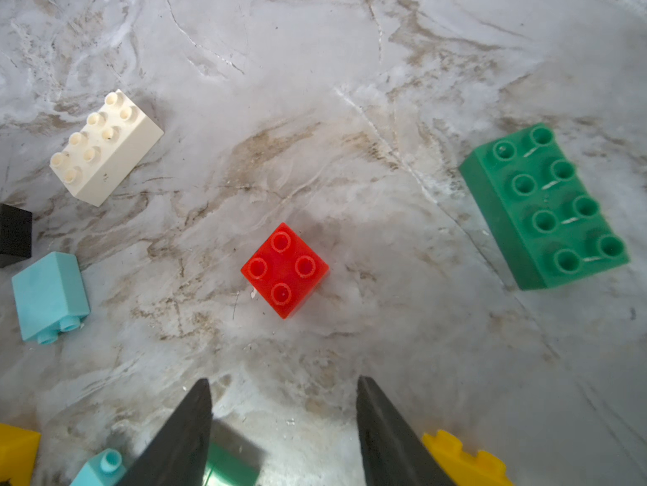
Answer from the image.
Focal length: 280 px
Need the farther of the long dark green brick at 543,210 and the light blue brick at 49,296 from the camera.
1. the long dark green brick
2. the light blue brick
2.
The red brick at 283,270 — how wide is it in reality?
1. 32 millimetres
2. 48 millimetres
1.
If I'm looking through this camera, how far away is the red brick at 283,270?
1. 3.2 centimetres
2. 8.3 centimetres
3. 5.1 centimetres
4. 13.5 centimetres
4.
